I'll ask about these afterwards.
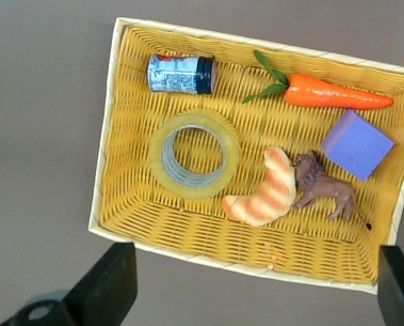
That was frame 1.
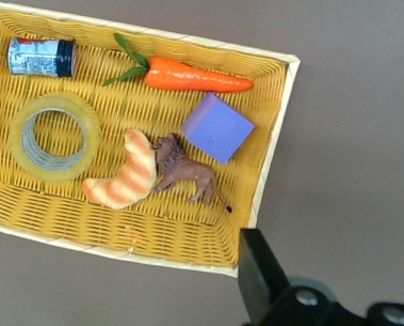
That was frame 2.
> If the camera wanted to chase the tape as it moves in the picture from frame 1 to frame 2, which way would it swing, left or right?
left
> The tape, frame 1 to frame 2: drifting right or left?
left
